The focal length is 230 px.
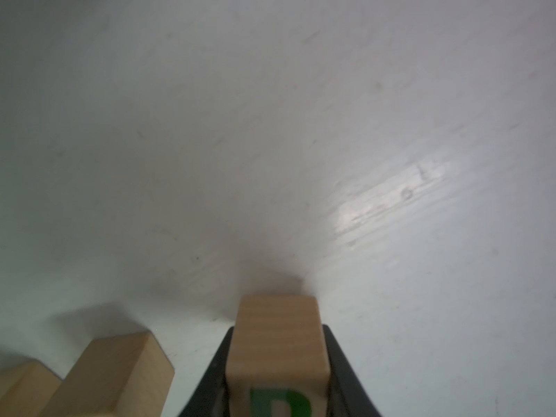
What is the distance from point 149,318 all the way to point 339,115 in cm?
10.9

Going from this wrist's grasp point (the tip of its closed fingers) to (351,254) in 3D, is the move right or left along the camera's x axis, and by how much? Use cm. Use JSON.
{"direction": "right", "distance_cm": 2.7}

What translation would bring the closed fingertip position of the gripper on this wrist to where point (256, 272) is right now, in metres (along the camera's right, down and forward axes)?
(-0.009, -0.026, -0.003)

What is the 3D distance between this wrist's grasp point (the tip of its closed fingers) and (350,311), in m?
0.032

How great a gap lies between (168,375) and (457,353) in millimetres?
139

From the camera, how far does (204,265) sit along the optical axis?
0.300ft

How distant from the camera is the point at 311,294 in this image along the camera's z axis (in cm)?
9.7

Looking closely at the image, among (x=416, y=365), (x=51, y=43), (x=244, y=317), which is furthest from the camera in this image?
(x=416, y=365)

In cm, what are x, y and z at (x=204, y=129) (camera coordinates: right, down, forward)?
(-2.2, -2.2, 6.9)

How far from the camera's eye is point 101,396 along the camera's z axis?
86 millimetres

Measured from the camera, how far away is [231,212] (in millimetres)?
81

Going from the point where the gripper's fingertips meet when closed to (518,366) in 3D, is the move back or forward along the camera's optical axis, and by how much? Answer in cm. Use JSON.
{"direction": "forward", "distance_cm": 2.2}

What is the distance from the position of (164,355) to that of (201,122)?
0.104 m

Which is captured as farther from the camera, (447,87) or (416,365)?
(416,365)

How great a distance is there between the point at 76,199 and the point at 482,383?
0.664ft

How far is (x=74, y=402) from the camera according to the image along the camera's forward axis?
0.281ft

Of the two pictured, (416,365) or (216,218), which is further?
(416,365)

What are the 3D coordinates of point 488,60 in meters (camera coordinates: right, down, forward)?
(0.055, -0.037, 0.061)

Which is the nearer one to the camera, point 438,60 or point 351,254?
point 438,60

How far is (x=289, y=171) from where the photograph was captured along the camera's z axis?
0.074 meters

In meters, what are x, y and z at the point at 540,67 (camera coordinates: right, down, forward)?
(0.070, -0.035, 0.061)

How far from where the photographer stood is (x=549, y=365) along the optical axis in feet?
0.385

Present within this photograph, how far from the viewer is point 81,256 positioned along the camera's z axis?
0.293 ft

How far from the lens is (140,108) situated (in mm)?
67

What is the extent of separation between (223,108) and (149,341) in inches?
3.93

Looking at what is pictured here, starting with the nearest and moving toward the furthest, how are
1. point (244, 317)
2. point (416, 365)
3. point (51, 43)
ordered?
point (51, 43) < point (244, 317) < point (416, 365)

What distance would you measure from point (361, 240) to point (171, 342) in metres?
0.096
